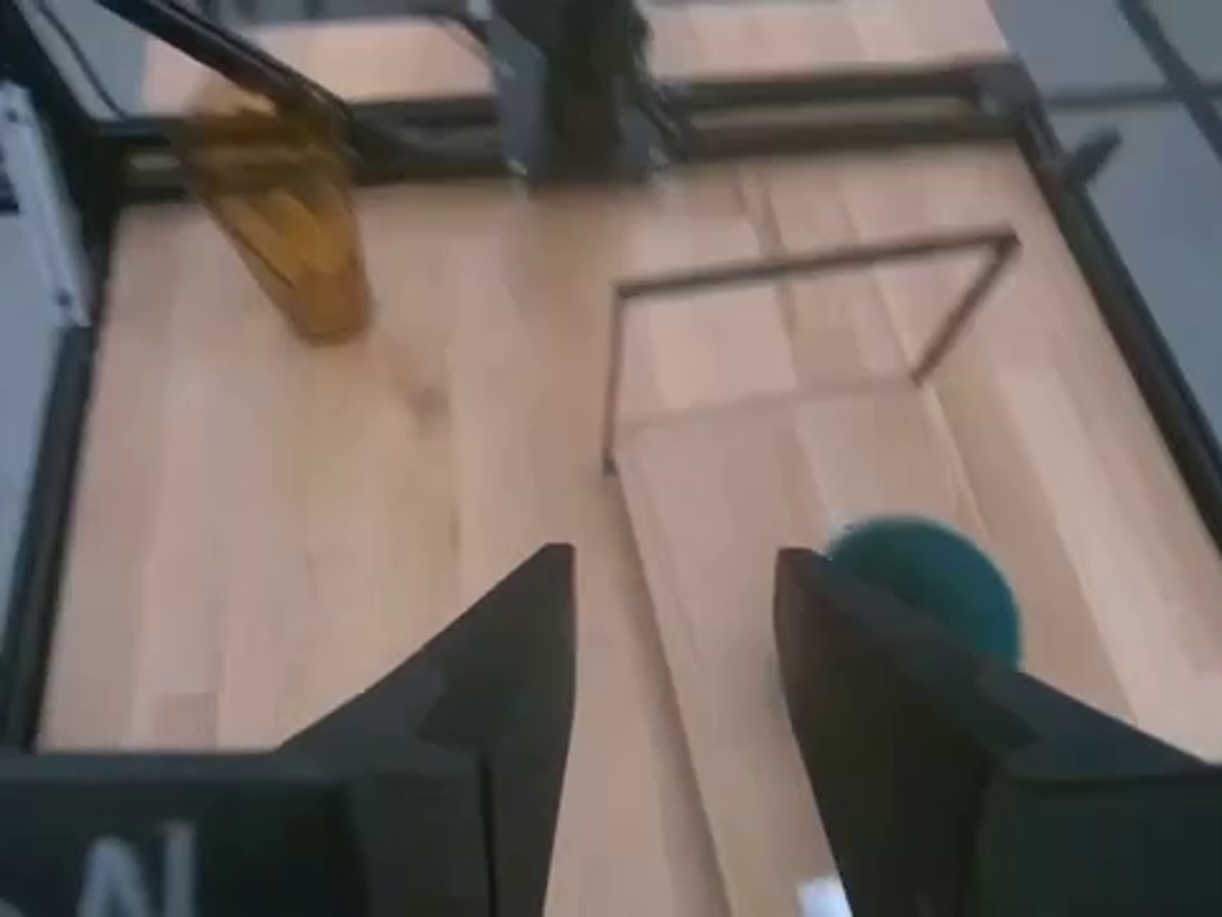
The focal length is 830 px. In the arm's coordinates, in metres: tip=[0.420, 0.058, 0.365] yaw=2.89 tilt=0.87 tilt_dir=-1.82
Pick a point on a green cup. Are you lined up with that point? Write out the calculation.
Green cup: pixel (899, 551)
Where the gripper would land if lowered vertically: (625, 839)
Gap right in the image ≈ 0.115 m
Gap up in the image ≈ 0.103 m
Image right, in the arm's axes = (cos(yaw), sin(yaw)) = (cos(2.89), sin(2.89)) = (-0.969, 0.249)
Image up, in the arm's axes = (-sin(yaw), cos(yaw)) = (-0.249, -0.969)
Move = gap right × image right + gap up × image up = 0.115 × (-0.969, 0.249) + 0.103 × (-0.249, -0.969) = (-0.137, -0.071) m
Target = tip + move = (0.420, 0.058) + (-0.137, -0.071) = (0.283, -0.013) m
Length of the move = √((-0.137)² + (-0.071)²) = 0.154 m
Lined up (within 0.02 m)? 0.154 ≥ 0.02, so no
